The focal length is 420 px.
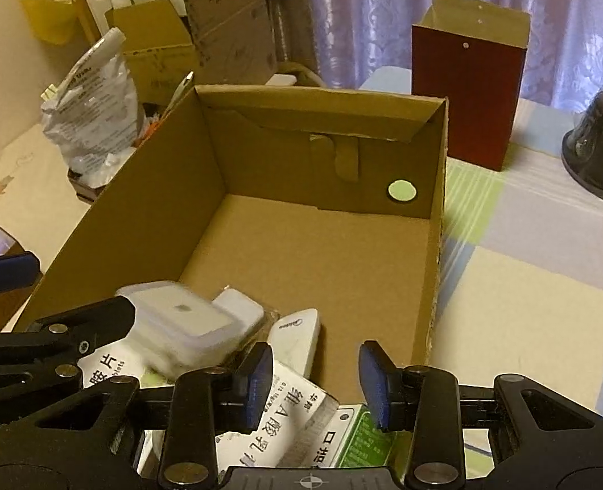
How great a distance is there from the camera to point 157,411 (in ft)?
0.290

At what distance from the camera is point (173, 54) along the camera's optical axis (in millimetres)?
933

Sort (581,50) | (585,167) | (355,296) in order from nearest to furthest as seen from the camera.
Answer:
1. (355,296)
2. (585,167)
3. (581,50)

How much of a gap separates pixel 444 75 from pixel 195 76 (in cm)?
77.0

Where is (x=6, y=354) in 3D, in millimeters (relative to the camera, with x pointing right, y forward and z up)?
(-90, 104, -33)

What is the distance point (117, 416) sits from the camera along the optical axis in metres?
0.073

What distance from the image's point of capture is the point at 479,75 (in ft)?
1.139

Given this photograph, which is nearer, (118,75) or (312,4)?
(118,75)

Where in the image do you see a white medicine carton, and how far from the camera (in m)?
(278, 424), 0.196 m

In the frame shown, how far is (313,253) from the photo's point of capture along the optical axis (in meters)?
0.373

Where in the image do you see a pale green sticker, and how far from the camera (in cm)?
[401, 191], 36.9 cm

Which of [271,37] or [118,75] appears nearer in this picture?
[118,75]

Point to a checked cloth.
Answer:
(568, 288)

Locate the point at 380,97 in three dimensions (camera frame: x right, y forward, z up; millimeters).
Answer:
(58, 294, 108)

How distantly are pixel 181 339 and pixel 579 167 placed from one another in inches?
16.73

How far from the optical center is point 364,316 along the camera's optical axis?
1.071ft

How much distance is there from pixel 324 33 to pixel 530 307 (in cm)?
147.3

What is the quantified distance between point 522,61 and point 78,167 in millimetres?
938

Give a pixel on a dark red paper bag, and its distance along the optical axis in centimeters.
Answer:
(469, 83), 36.0 centimeters

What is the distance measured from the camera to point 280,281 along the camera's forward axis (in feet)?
1.176

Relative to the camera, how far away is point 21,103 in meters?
1.186

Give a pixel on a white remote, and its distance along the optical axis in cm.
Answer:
[295,345], 29.3 cm
